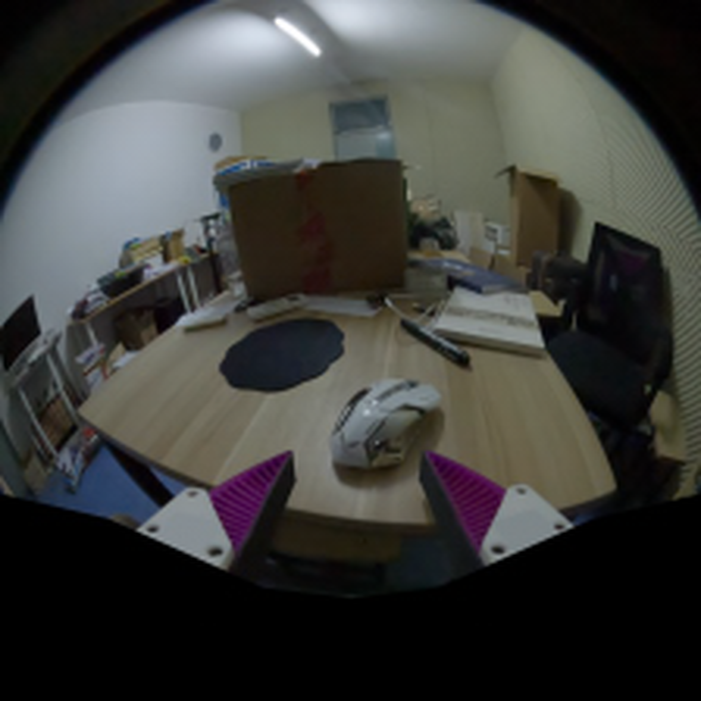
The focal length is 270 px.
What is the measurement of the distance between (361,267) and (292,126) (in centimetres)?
399.0

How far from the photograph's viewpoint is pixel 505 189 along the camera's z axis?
281.6 cm

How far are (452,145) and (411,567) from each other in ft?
13.714

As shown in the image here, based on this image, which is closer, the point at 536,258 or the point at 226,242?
the point at 226,242

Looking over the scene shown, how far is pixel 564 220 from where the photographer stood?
151.2cm

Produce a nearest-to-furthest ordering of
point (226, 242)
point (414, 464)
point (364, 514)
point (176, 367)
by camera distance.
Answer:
point (364, 514) → point (414, 464) → point (176, 367) → point (226, 242)

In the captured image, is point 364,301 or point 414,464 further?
point 364,301

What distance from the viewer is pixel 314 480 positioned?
0.213 meters

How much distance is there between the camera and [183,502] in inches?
3.20

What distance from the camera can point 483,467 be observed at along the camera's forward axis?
7.85 inches

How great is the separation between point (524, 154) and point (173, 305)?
391.7cm

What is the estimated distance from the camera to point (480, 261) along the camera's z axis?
2.580 m

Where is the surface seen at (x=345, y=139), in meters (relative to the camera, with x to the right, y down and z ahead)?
(-0.072, -2.940, 2.976)

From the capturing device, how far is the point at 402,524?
0.170 meters

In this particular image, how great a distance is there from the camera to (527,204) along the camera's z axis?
4.863 ft

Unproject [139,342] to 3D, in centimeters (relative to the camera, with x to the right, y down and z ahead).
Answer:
(-176.4, -5.9, 176.6)

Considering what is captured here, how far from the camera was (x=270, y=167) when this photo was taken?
1.750ft

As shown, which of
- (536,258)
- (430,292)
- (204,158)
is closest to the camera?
(430,292)

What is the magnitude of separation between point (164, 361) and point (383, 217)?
1.801 feet

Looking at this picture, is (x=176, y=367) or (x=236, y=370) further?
(x=176, y=367)

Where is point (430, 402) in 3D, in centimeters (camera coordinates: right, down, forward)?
(7.4, 4.9, 24.6)

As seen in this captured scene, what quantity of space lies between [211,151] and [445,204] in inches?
130.40

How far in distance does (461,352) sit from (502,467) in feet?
0.567
